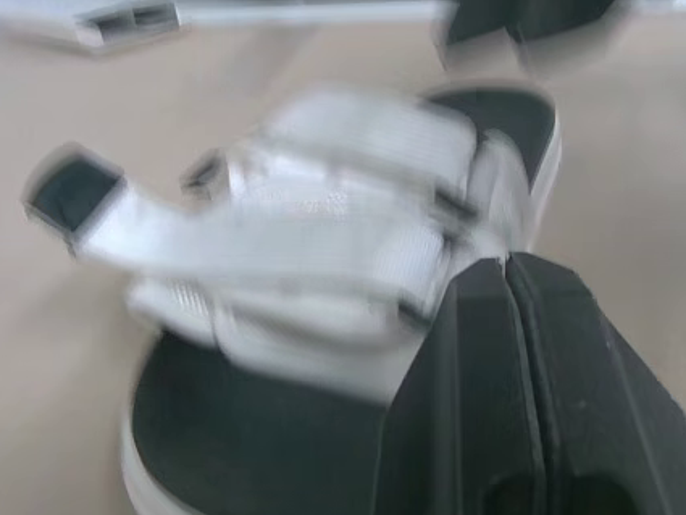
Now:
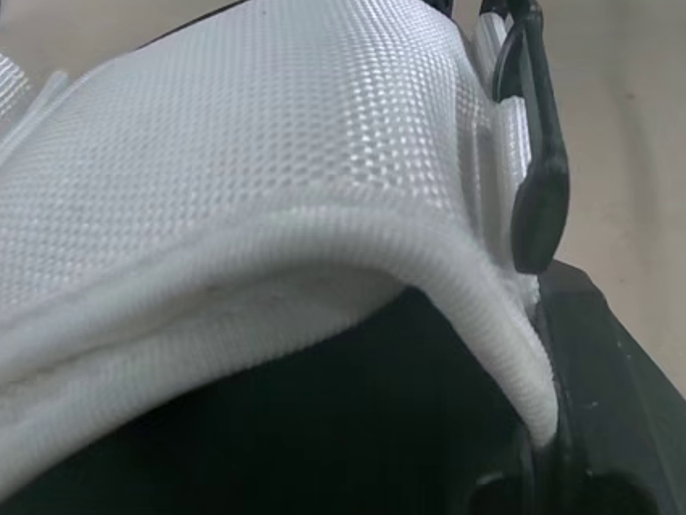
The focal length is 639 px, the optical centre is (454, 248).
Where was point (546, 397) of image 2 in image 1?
moved
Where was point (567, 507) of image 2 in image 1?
on the gripper
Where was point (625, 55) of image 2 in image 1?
out of view
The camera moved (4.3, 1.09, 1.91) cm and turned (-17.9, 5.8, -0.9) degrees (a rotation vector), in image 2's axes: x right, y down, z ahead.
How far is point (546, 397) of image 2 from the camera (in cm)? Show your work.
Match in image 1: it moved, so can't triangulate
Depth by eye ≈ 6.0 cm
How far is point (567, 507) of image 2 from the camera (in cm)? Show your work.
Match in image 1: it moves with the camera, so can't triangulate
Depth by eye ≈ 6.0 cm
